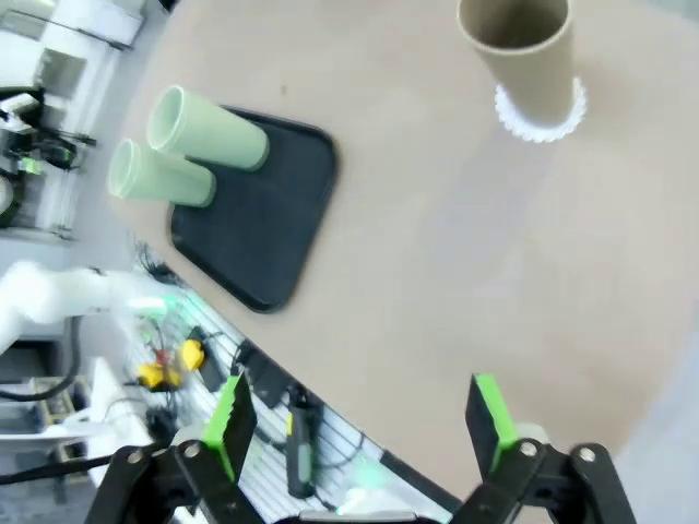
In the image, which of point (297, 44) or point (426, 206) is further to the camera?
point (297, 44)

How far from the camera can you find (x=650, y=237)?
29.2cm

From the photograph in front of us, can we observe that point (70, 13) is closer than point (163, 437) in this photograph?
No

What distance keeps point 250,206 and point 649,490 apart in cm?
63.8

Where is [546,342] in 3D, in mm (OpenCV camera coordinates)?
(187, 63, 345)

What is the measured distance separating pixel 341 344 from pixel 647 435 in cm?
36.5

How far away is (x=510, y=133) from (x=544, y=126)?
39 millimetres

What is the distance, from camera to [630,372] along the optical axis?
0.973ft

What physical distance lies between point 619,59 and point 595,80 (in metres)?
0.04

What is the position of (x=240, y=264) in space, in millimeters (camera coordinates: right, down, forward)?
(-165, -17, 577)

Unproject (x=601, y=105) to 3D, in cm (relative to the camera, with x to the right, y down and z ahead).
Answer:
(25.1, -17.1, 31.7)

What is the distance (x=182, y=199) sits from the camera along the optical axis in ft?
1.96

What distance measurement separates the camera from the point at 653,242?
29.1cm

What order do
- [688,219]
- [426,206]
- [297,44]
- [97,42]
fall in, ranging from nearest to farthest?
[688,219] < [426,206] < [297,44] < [97,42]

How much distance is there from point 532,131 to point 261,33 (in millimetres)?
499

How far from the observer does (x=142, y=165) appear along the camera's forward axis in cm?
49.3

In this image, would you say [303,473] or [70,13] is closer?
[303,473]

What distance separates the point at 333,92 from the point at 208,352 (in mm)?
616

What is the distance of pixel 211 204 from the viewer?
627mm

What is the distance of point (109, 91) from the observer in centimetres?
323.1

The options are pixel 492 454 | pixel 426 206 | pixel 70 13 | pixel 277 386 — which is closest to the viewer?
pixel 492 454

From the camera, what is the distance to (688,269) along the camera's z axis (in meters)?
0.27

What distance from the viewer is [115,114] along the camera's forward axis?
306.2cm
